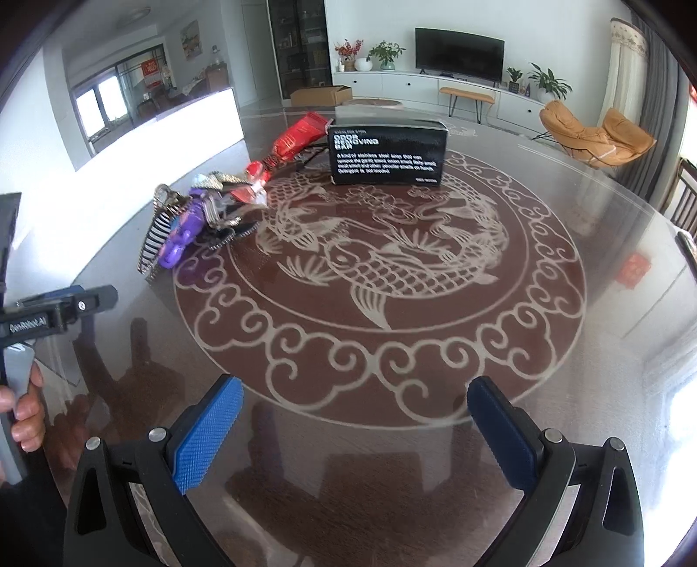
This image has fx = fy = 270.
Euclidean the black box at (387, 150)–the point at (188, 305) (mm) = 209
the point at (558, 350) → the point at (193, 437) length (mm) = 188
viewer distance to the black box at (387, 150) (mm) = 214
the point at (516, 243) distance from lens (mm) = 185
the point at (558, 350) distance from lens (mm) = 128
